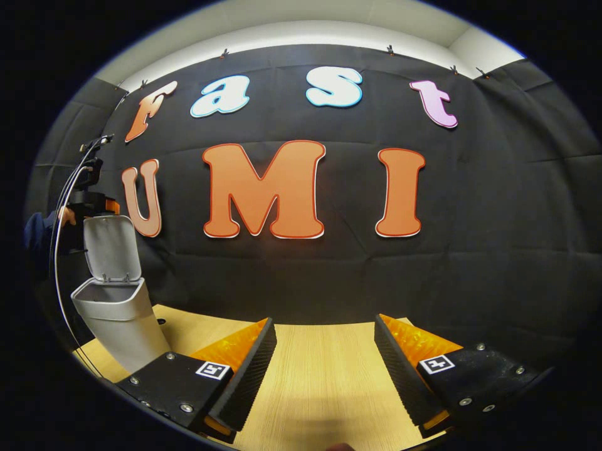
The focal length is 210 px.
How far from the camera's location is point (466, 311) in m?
0.539

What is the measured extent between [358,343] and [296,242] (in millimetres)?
391

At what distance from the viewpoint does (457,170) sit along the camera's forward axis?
500mm

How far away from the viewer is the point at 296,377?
13.74 inches

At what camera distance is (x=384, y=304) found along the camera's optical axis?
56.6 cm

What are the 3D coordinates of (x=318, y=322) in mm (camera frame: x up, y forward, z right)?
(-368, 594, 54)

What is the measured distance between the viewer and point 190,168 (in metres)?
0.534

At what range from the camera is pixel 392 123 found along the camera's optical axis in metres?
0.497

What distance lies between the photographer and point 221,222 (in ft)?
1.778

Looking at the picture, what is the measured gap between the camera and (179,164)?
0.535 metres

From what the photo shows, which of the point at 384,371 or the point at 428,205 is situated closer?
the point at 384,371

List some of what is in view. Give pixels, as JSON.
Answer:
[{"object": "pale desktop garbage bin", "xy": [121, 326]}]

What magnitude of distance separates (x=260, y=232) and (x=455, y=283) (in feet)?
2.279

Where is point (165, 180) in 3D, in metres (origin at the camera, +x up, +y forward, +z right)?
(0.171, 0.544, -0.455)

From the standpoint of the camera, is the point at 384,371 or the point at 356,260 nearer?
the point at 384,371

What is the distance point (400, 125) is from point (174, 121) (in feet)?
2.520

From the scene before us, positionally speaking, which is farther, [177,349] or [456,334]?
[456,334]

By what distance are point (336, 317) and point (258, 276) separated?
0.295 metres
